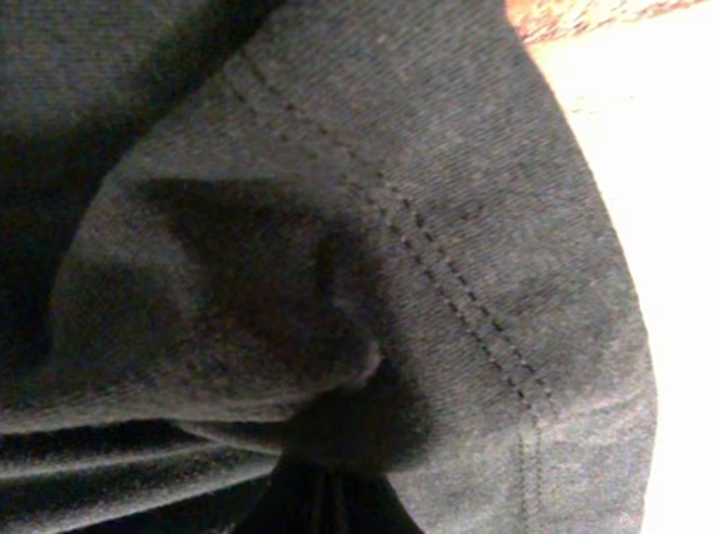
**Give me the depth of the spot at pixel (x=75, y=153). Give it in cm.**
Around 6.8 centimeters

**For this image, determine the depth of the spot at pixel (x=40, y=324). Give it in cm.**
Around 8.0 centimeters

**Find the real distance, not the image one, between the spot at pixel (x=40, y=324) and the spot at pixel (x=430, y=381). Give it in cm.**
Around 6.6 centimeters

